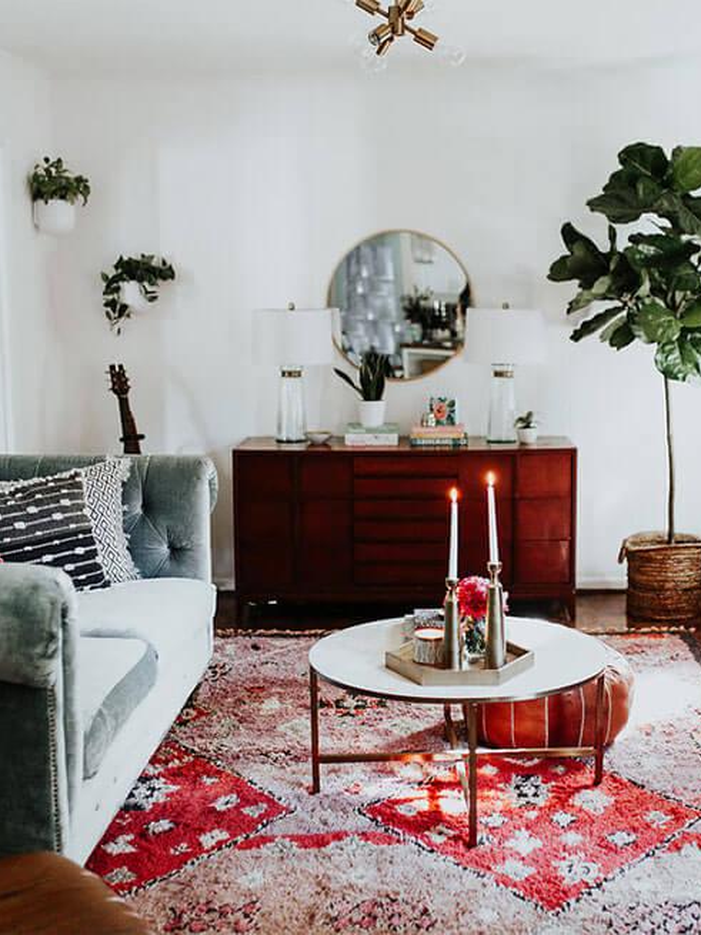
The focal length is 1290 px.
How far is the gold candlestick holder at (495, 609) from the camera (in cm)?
334.8
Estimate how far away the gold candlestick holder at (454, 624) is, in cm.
334.6
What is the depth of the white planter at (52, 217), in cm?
561.3
